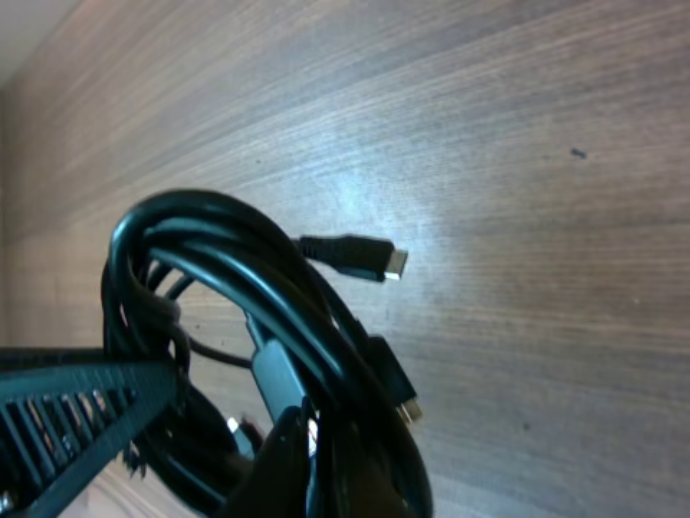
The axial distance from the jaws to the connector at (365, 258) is 3.1 inches.
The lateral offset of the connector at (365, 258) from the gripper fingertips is 0.7 inches right.
